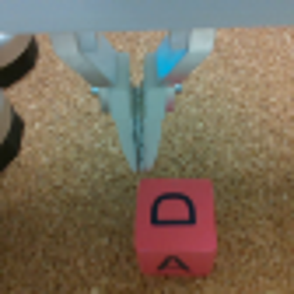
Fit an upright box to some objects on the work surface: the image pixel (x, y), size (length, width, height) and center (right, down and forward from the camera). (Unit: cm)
- red letter cube: [176, 229], [3.8, 3.6, 3.3], [1.4, 4.0, 18.0] cm

